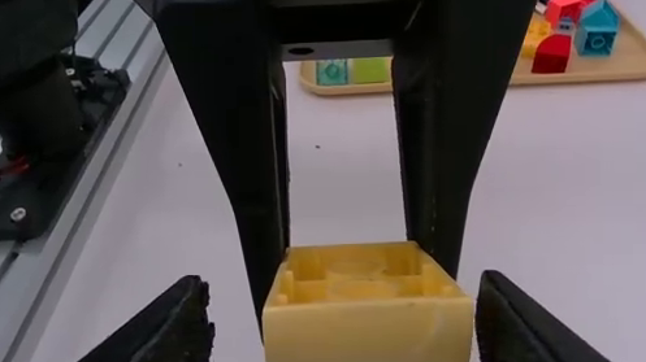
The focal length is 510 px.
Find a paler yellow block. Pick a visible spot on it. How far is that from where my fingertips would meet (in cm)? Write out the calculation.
Where the fingertips would meet: at (343, 301), depth ≈ 9.5 cm
Paler yellow block: at (359, 317), depth ≈ 7.5 cm
Forward = object depth − fingertip depth = 7.5 − 9.5 = -2.0 cm
Right of the fingertips ≈ 0.2 cm
Down from the fingertips ≈ -0.5 cm
Total distance = √(forward² + right² + down²) = √((-2.0)² + 0.2² + (-0.5)²) = 2.1 cm
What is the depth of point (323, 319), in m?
0.074
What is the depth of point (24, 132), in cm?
38.7
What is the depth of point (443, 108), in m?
0.100
